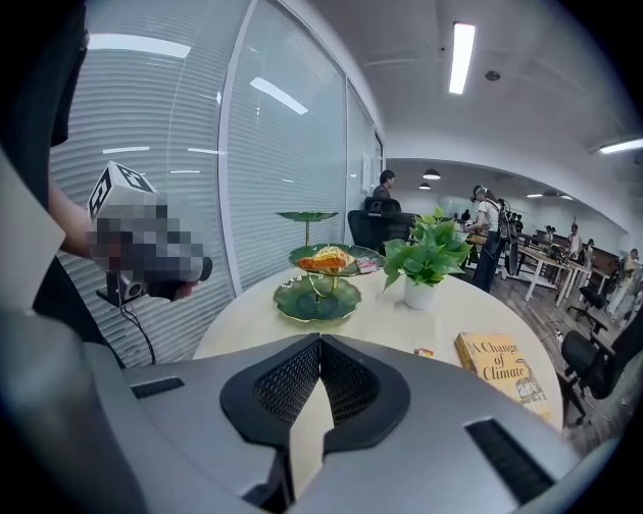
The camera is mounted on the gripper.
The actual distance between the spot at 372,219 and the spot at 335,367 is close to 116.9 centimetres.
The camera sees the spot at 378,196 at a depth of 198.8 centimetres.
From where the picture was taken, the spot at 307,157 is about 80.4 centimetres away.
Looking through the camera, the spot at 259,262 is about 66.5 centimetres away.
Seen from the camera, the spot at 335,367 lies at a depth of 8.0 centimetres.
Behind the spot at 372,219, at a greater camera distance, sits the spot at 419,144, by 127.5 centimetres.
The estimated depth of the spot at 376,216 from the camera is 108.2 centimetres.
